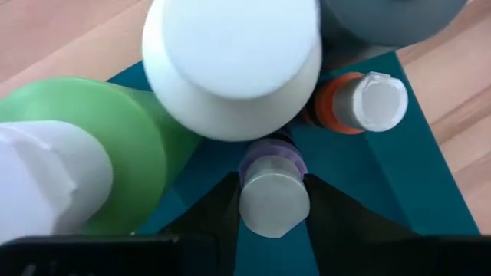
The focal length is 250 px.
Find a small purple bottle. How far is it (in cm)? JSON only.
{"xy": [273, 188], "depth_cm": 8.7}
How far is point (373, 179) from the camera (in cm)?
22.5
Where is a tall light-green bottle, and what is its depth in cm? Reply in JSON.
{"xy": [100, 146], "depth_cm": 5.7}
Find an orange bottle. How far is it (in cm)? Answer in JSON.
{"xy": [360, 103], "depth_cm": 11.1}
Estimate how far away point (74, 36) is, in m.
0.19
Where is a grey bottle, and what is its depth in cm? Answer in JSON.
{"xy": [387, 19], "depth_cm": 7.0}
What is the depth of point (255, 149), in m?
0.12
